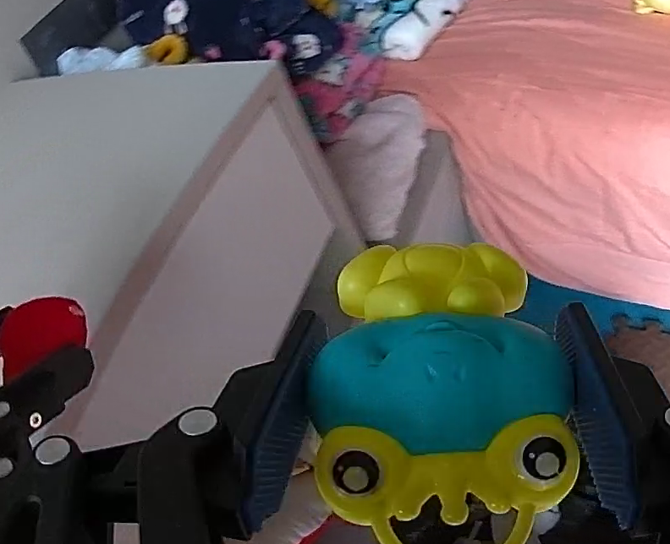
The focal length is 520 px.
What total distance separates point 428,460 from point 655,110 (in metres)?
0.661

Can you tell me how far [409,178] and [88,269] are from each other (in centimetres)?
45.1

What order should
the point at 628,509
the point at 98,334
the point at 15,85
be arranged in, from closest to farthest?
the point at 628,509
the point at 98,334
the point at 15,85

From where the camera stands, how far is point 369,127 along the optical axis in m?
0.667

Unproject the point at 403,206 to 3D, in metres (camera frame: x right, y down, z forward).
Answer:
(0.087, -0.082, 0.647)

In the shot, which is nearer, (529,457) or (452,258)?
(529,457)

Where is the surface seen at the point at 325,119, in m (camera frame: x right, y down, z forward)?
(-0.016, -0.194, 0.649)

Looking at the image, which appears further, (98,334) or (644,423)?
(98,334)

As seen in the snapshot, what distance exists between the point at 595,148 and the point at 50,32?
0.787 metres

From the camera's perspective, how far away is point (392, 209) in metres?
0.636

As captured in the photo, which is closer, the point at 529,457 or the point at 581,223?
the point at 529,457

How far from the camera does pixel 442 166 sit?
2.301ft

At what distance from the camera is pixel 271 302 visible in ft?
1.348

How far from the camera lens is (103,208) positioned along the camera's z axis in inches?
12.72

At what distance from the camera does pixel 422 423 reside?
0.089 metres

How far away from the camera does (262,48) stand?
0.569 m

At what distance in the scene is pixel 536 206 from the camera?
2.382 feet

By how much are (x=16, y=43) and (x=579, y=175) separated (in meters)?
0.815

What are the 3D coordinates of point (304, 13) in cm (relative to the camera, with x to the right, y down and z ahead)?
(-4.8, -31.7, 59.2)

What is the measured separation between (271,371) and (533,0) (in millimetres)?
878

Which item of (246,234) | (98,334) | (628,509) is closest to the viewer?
(628,509)

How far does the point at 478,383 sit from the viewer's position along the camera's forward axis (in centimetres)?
8.9

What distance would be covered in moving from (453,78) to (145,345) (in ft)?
1.910
